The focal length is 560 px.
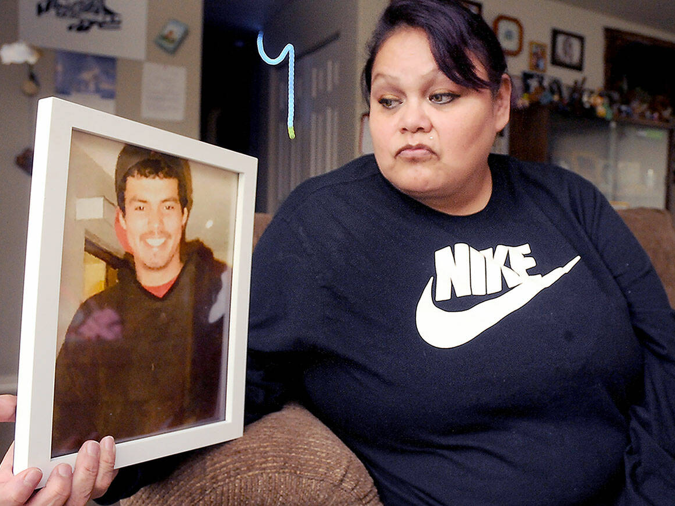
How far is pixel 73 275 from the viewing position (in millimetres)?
403

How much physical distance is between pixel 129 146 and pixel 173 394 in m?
0.21

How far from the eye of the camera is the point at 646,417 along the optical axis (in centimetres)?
77

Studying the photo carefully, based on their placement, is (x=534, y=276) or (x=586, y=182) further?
(x=586, y=182)

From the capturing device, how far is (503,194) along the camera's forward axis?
0.86 metres

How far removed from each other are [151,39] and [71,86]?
0.42 m

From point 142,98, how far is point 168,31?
0.33 meters

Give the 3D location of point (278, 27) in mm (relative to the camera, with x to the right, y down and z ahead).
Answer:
(-94, -360, 901)

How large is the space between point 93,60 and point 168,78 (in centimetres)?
33

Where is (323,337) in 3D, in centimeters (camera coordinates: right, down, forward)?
(-2, 11, 71)

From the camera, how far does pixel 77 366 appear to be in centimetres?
41

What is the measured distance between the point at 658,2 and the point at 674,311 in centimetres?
396

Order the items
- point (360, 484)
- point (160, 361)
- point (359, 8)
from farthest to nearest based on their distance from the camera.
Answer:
point (359, 8) → point (360, 484) → point (160, 361)

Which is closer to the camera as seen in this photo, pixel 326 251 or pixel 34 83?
pixel 326 251

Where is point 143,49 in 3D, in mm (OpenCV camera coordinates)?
(-896, -941, 2618)

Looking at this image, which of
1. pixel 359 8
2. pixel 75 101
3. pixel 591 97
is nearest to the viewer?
pixel 359 8

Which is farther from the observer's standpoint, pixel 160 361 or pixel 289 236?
pixel 289 236

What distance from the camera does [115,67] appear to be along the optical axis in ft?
8.42

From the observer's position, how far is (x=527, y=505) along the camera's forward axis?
0.69 meters

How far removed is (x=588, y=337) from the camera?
74cm

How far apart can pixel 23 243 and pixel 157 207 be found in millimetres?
2427

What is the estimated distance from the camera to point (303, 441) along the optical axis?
2.17 feet

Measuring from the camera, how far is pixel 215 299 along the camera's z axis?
20.5 inches
